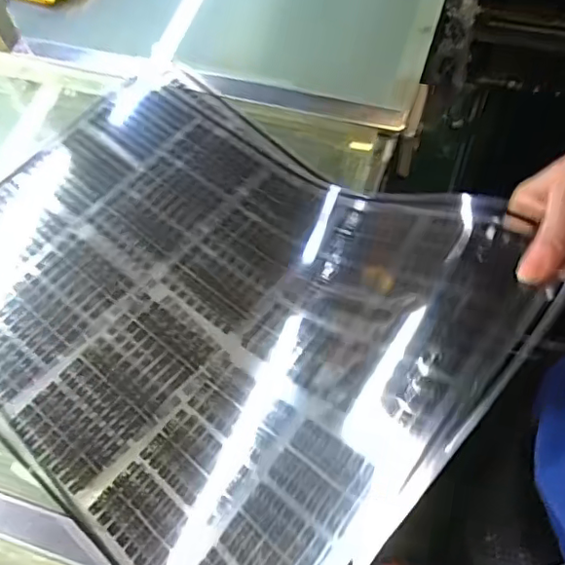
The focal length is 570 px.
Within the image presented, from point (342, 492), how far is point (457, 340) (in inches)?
4.99

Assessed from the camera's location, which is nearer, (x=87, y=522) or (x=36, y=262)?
(x=87, y=522)

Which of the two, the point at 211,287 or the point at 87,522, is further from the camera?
the point at 211,287

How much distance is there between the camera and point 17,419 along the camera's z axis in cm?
50.3

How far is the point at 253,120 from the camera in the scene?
2.179ft

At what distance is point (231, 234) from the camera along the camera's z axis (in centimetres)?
58.6

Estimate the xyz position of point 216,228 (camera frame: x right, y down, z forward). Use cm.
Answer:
(-6.8, -5.5, 59.2)

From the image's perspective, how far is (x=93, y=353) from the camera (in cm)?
53.0

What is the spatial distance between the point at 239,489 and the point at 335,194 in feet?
0.99

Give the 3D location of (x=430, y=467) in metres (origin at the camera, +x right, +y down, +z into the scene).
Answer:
(0.090, 0.113, 0.343)

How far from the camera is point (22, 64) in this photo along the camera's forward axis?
744mm

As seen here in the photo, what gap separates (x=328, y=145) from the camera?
64.4cm

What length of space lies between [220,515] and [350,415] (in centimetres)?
12.7

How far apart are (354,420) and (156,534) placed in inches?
7.28

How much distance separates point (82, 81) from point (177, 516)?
53.8 cm

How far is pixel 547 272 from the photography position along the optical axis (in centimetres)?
37.1

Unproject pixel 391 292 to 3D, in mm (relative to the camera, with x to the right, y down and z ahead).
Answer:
(86, 9, 451)

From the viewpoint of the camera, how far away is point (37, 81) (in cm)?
72.8

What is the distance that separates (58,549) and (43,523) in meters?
0.03

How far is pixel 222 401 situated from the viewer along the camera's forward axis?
1.603 feet

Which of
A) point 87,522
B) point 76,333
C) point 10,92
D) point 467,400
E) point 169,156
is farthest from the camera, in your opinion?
point 10,92

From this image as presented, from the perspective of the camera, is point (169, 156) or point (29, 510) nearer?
point (29, 510)

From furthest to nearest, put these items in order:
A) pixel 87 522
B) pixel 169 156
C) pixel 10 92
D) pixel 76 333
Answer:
pixel 10 92, pixel 169 156, pixel 76 333, pixel 87 522
